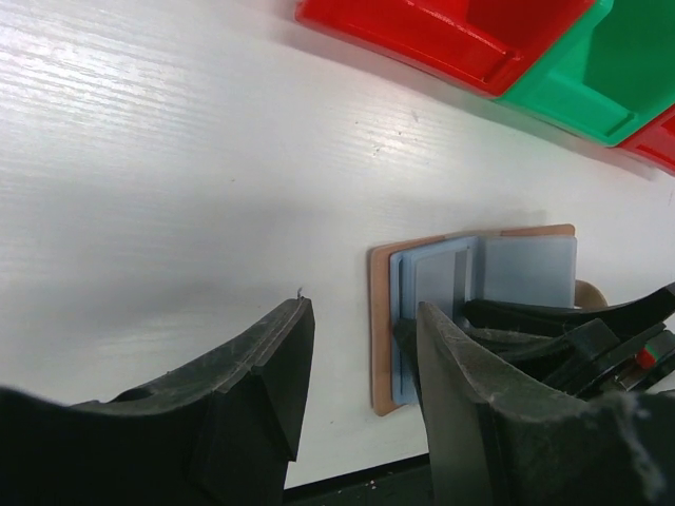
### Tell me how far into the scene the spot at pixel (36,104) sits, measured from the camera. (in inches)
6.9 in from the camera.

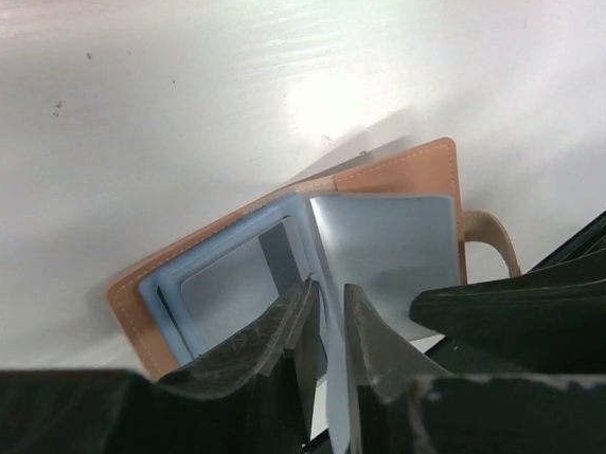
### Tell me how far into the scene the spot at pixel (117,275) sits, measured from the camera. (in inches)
6.5 in from the camera.

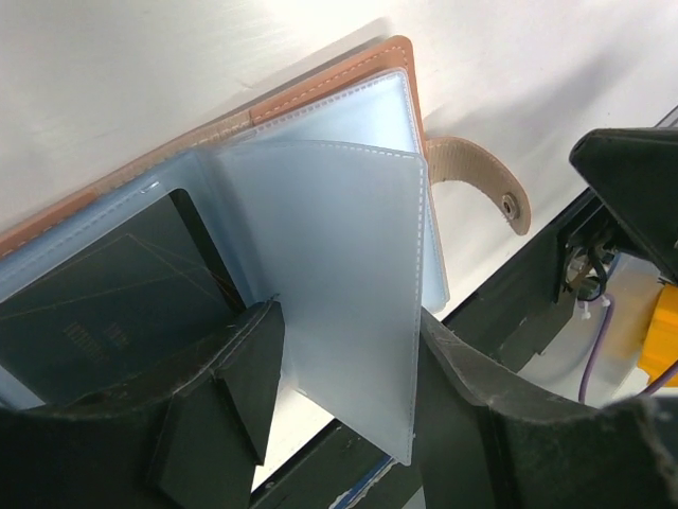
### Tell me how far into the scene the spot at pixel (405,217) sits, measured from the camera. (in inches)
4.1 in from the camera.

